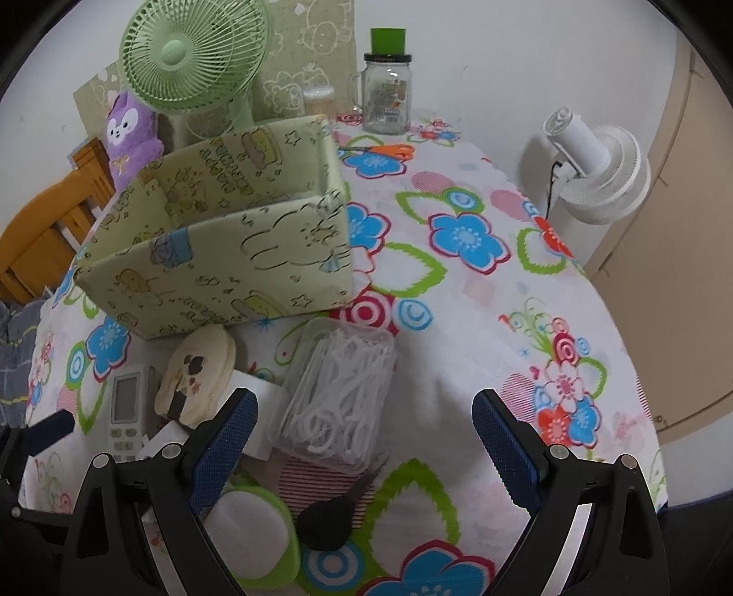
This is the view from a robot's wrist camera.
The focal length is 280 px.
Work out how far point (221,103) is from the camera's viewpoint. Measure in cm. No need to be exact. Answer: ~26 cm
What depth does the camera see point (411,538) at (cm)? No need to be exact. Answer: ~12 cm
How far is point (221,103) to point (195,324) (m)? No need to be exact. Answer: ~0.30 m
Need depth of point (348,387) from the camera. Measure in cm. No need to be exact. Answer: ~16 cm
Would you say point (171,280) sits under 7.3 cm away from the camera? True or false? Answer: False
